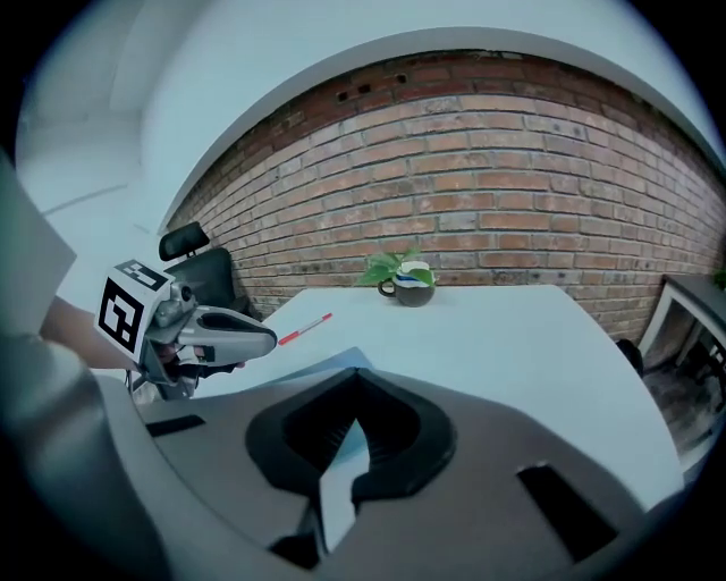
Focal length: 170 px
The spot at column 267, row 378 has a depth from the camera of 26.0 centimeters.
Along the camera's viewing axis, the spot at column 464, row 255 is 48.4 centimeters out.
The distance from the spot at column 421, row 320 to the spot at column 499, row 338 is 15.1 centimeters.
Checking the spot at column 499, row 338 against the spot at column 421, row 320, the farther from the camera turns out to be the spot at column 421, row 320.
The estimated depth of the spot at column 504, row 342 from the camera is 23.1 centimeters.
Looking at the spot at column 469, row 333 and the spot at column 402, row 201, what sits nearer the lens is the spot at column 469, row 333.
